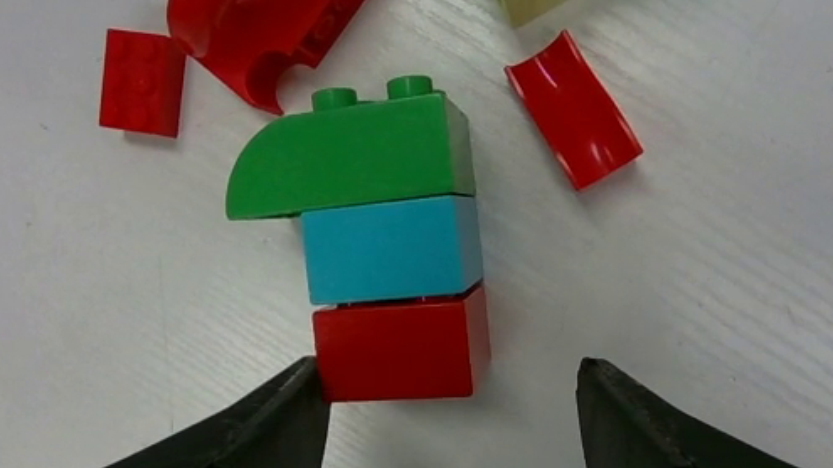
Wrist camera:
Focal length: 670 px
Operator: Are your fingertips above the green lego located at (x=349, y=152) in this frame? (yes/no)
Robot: no
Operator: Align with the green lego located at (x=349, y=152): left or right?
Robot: left
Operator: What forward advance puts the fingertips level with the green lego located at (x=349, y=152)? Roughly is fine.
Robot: about 2 centimeters
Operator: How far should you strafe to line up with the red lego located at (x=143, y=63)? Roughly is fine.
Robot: left: 7 centimeters
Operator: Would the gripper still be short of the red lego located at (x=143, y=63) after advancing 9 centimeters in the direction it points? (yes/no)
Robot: no
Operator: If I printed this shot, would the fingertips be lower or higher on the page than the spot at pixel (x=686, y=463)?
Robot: higher
